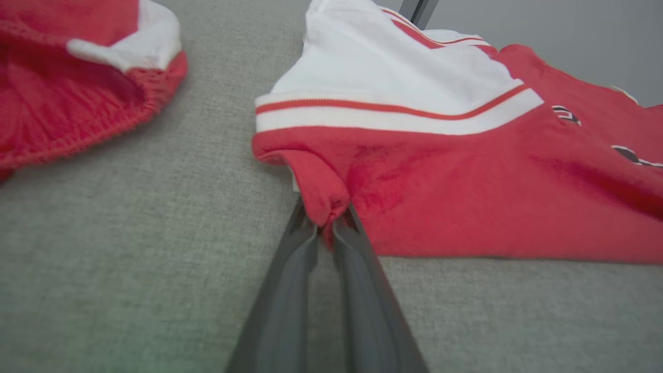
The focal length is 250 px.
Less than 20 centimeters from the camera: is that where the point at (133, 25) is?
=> Yes
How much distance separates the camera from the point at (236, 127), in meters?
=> 0.114 meters
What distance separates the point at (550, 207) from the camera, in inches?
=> 4.7 inches
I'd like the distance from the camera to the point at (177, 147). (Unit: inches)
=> 4.0 inches
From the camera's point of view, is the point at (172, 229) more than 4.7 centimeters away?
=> Yes
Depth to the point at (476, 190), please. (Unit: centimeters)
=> 11.7 centimeters
